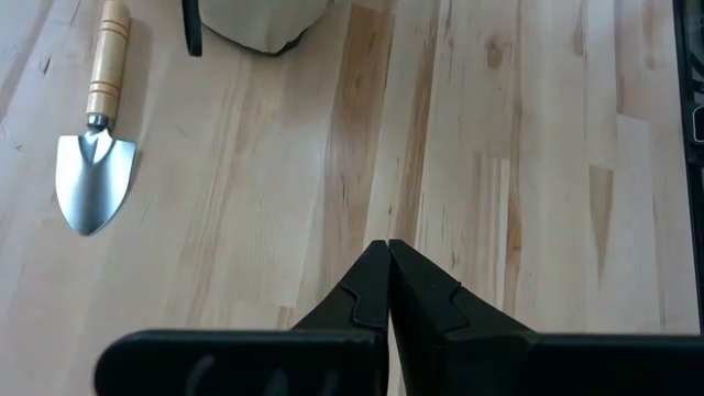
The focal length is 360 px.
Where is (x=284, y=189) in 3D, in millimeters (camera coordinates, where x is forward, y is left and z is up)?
(279, 55, 9)

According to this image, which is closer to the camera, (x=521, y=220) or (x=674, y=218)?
(x=521, y=220)

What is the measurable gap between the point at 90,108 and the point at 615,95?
0.498 m

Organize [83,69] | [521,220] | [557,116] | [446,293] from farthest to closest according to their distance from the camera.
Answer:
[557,116]
[521,220]
[83,69]
[446,293]

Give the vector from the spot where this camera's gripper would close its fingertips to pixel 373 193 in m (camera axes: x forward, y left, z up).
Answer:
(0.188, -0.006, 0.026)

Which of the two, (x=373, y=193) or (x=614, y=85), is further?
(x=614, y=85)

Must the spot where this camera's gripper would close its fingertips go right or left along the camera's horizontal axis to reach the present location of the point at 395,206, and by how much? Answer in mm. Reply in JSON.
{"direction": "right", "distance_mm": 25}

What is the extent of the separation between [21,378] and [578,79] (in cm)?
53.2

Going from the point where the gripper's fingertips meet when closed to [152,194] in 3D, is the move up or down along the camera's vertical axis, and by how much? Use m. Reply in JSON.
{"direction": "up", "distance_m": 0.024}

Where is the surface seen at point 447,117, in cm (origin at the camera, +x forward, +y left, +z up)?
(33.1, -8.7, 7.8)

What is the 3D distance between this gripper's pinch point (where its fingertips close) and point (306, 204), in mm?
179

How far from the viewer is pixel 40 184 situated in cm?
23.8

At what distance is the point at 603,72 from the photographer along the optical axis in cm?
39.5

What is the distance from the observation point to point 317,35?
315 mm

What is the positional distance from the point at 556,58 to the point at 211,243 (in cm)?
39.1

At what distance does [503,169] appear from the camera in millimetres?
335

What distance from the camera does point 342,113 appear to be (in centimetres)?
30.6

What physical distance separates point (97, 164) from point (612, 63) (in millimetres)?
516

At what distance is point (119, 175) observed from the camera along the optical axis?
0.251m

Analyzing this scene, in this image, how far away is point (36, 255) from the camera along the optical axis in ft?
0.753

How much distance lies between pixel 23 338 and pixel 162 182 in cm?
12.5

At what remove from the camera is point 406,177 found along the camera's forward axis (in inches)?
12.13

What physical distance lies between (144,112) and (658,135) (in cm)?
51.4

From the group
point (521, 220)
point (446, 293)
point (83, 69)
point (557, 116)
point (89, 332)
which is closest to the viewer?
point (446, 293)

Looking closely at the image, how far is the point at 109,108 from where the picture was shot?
0.250m

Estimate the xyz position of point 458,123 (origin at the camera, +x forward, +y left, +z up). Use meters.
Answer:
(0.333, -0.097, 0.072)

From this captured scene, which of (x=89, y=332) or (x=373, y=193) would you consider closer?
(x=89, y=332)
